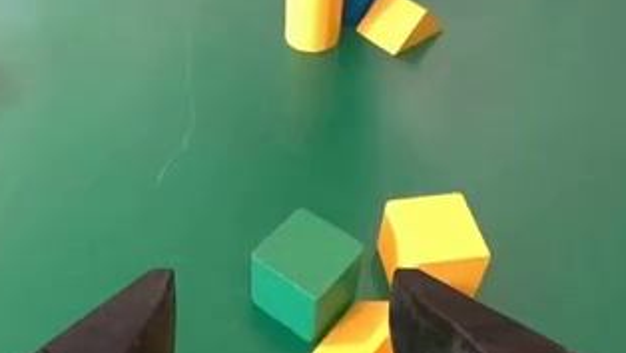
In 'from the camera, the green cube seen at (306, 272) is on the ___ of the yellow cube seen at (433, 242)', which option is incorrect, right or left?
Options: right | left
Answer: right
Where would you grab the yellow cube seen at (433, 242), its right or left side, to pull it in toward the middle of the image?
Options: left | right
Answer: left
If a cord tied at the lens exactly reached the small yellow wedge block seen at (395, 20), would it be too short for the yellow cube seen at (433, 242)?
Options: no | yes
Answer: no
